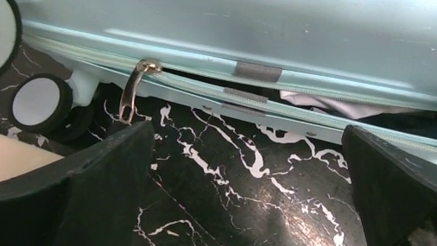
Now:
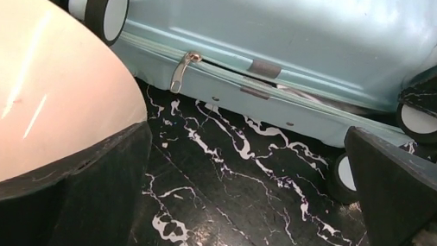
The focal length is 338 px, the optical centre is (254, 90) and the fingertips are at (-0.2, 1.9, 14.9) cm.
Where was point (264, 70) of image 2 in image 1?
[256, 74]
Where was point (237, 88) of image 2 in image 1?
[217, 105]
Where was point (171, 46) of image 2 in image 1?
[118, 53]
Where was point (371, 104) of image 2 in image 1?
[434, 105]
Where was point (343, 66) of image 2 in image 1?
[379, 62]
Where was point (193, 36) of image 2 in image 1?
[142, 38]
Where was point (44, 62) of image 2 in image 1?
out of view
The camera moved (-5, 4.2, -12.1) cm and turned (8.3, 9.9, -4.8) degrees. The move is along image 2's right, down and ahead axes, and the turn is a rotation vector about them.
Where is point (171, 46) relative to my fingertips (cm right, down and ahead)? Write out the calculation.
Match in image 1: (118, 53)
Lens distortion: small
With the camera's turn undone = (118, 53) rotated by (-8.3, -9.9, 4.8) degrees = (48, 86)
Disparity in x = 48 - 171 = -123 px
Pixels from centre = 48 - 254 = -206 px
Depth = (focal length * move right - pixels from centre * move ahead) / disparity = (338 * (-5) - (-206) * (-12.1)) / (-123) = (-1690 - 2492.6) / (-123) = -4182.6 / (-123) = 34.0 cm
Right of the camera = (x - centre x) * depth / focal length = (171 - 254) * 34.0 / 338 = -8.3 cm
Down from the camera = (y - centre y) * depth / focal length = (46 - 90) * 34.0 / 338 = -4.4 cm
From the fingertips = (right, down, depth) - fingertips = (-8.3, -4.4, 34.0) - (-0.2, 1.9, 14.9) = (-8.1, -6.3, 19.1) cm
Would closing now pinch that exact spot? no
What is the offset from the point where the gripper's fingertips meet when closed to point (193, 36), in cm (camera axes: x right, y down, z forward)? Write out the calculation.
Match in image 1: (142, 38)
Lens distortion: small
With the camera's turn undone = (142, 38) rotated by (-8.3, -9.9, 4.8) degrees = (78, 73)
Disparity in x = 78 - 193 = -115 px
Pixels from centre = 78 - 254 = -176 px
Depth = (focal length * move right - pixels from centre * move ahead) / disparity = (338 * (-5) - (-176) * (-12.1)) / (-115) = (-1690 - 2129.6) / (-115) = -3819.6 / (-115) = 33.2 cm
Right of the camera = (x - centre x) * depth / focal length = (193 - 254) * 33.2 / 338 = -6.0 cm
Down from the camera = (y - centre y) * depth / focal length = (36 - 90) * 33.2 / 338 = -5.3 cm
From the fingertips = (right, down, depth) - fingertips = (-6.0, -5.3, 33.2) - (-0.2, 1.9, 14.9) = (-5.8, -7.2, 18.3) cm
Would closing now pinch that exact spot? no
